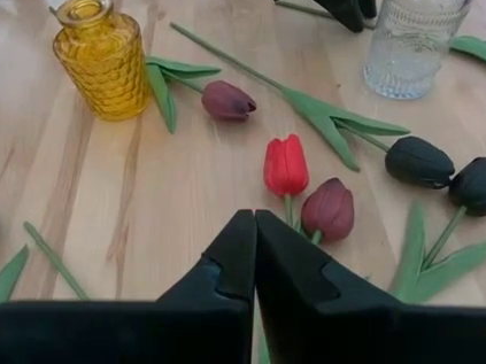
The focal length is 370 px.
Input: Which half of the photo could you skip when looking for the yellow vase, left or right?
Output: right
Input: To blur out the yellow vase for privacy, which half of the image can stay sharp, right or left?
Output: right
